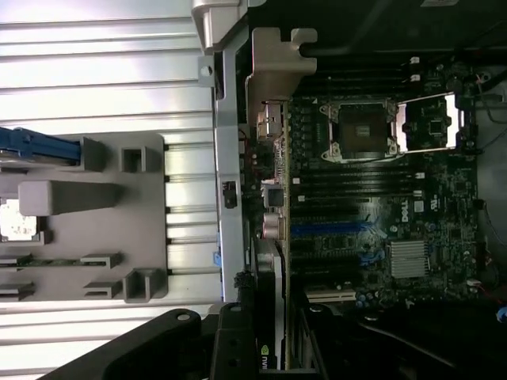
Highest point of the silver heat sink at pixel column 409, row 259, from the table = 22 mm
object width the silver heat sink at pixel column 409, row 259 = 45 mm
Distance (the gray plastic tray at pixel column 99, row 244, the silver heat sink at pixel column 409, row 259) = 384 mm
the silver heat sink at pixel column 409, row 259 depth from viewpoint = 377 mm
